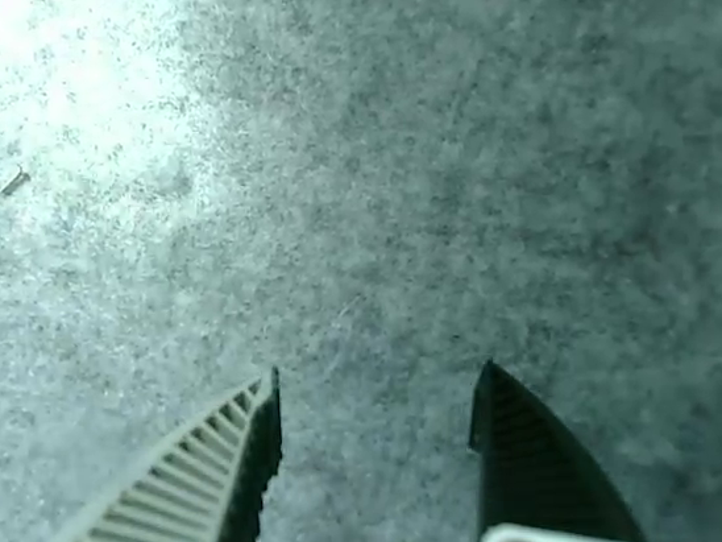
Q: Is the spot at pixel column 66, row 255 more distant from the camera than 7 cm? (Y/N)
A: Y.
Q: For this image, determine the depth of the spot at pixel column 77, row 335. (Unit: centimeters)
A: About 14.0 cm.
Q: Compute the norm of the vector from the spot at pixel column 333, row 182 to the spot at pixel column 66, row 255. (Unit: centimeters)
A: About 6.7 cm.
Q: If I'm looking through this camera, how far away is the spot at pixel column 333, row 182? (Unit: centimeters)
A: About 13.4 cm.
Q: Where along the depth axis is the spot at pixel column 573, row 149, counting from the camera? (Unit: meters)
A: About 0.133 m.
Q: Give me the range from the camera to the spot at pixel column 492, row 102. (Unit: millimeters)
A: About 134 mm.
